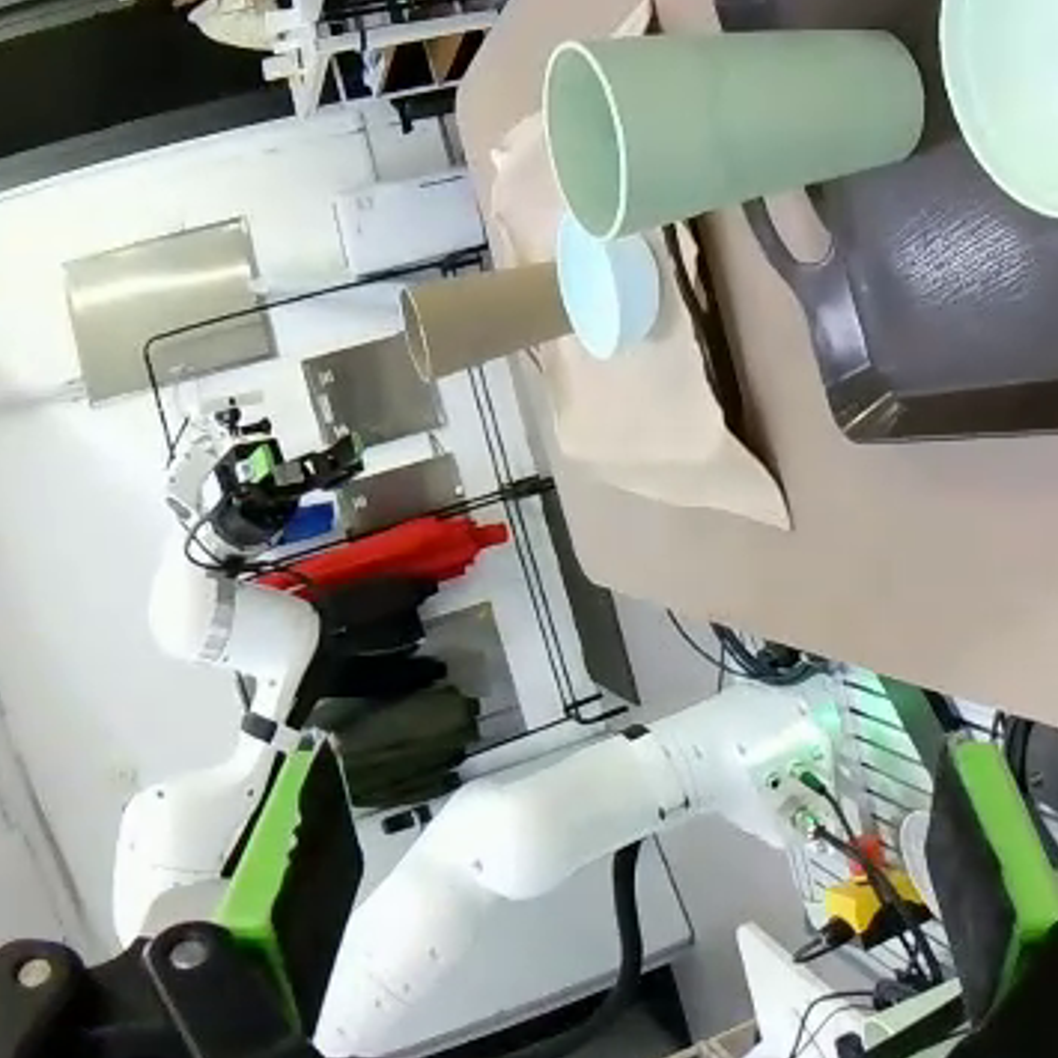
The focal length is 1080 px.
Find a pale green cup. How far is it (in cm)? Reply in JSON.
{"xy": [746, 129], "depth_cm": 42.8}
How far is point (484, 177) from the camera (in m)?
1.16
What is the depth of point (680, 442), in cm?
82.0
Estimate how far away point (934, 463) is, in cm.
56.0
